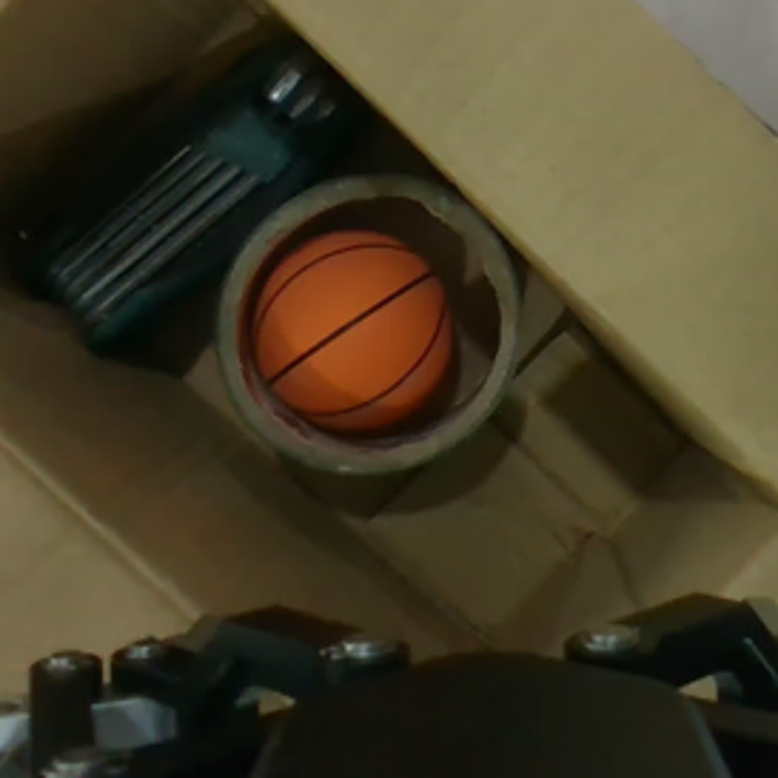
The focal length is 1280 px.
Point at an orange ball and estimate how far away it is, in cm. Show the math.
Pixel: (351, 317)
Endpoints: (282, 261), (425, 404)
Size in the image = sqrt((425 - 282)^2 + (404 - 261)^2) = 202 px
Physical size: about 5.8 cm
Distance from the camera = focal length * physical size / size in the image = 1280 * 5.8 / 202 = 36.8 cm
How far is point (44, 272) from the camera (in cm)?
37.5
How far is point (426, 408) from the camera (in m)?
0.38
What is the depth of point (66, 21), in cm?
31.6
